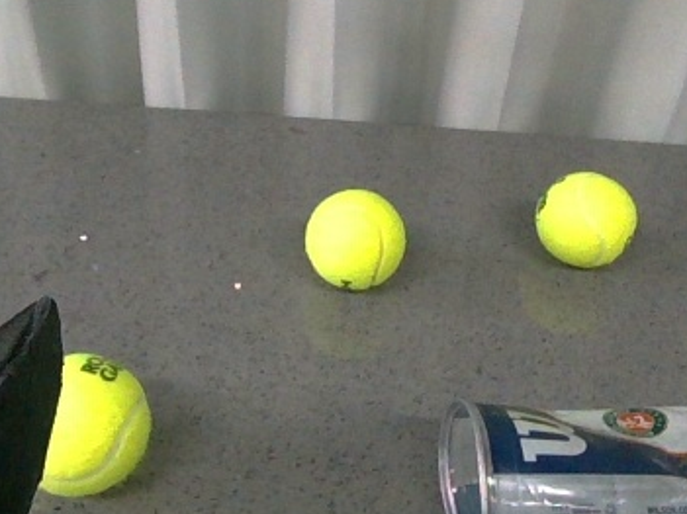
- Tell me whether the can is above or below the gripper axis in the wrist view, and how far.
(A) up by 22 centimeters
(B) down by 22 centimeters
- (B)
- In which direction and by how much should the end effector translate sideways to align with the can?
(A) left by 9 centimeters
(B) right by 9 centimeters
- (B)
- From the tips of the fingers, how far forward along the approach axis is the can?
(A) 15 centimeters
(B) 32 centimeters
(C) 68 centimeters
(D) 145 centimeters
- (A)
